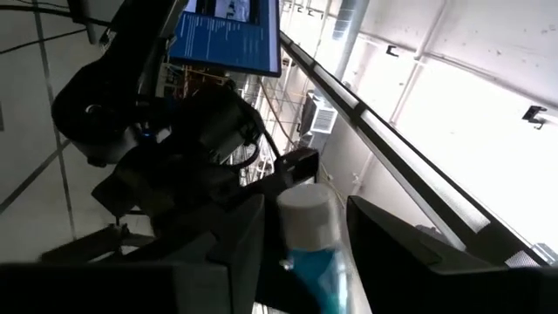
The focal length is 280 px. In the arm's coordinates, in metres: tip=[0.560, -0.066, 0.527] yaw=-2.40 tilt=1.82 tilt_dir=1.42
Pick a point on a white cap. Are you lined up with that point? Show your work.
White cap: at (307, 203)
Where the gripper would land if it went straight down: (306, 205)
Offset right in the picture ≈ -0.003 m
Offset up in the picture ≈ -0.002 m
Picture right, in the arm's axes = (cos(yaw), sin(yaw)) = (cos(-2.40), sin(-2.40)) = (-0.737, -0.675)
Picture up, in the arm's axes = (-sin(yaw), cos(yaw)) = (0.675, -0.737)
Move = offset right * picture right + offset up * picture up = -0.003 * (-0.737, -0.675) + (-0.002) * (0.675, -0.737) = (0.001, 0.003) m
New position = tip + move = (0.560, -0.066) + (0.001, 0.003) = (0.561, -0.063) m
Distance to move = sqrt(0.001^2 + 0.003^2) = 0.003 m
Lined up (within 0.02 m)? 0.003 < 0.02, so yes
